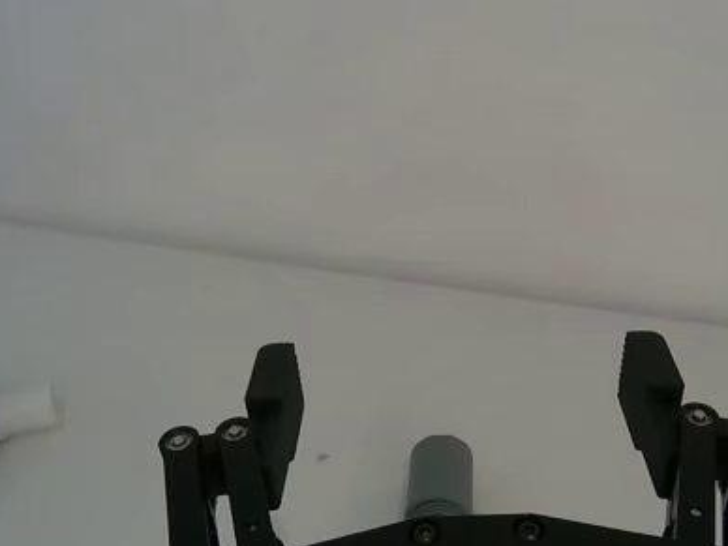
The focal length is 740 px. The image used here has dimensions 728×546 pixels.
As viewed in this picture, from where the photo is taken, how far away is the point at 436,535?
0.385ft

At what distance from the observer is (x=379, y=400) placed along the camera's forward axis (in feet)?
1.277

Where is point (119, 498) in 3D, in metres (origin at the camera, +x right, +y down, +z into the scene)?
(-0.109, 0.102, 0.341)

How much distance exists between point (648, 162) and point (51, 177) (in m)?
0.395

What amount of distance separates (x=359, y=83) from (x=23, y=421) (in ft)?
0.817

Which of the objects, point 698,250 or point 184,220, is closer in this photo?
point 698,250

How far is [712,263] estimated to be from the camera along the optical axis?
42.2cm

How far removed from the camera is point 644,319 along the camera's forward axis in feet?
1.457

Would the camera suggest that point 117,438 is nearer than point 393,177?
Yes

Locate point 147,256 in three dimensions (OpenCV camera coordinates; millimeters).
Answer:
(-144, -11, 510)

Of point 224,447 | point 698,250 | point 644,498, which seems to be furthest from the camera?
point 698,250

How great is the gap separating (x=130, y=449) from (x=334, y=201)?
19.4 centimetres

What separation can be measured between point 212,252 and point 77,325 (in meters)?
0.104

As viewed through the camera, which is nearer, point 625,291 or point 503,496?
point 503,496

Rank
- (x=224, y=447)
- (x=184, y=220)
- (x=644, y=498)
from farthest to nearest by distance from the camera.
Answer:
(x=184, y=220) > (x=644, y=498) > (x=224, y=447)

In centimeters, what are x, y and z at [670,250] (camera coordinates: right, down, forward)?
(18.3, -1.3, 42.5)

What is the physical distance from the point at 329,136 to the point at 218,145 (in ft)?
0.247

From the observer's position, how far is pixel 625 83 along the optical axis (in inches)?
15.11

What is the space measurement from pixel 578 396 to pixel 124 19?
0.340 metres

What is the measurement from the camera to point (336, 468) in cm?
35.2

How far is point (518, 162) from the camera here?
1.390 ft

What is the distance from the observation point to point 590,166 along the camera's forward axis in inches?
16.25

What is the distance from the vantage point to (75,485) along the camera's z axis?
0.348 metres
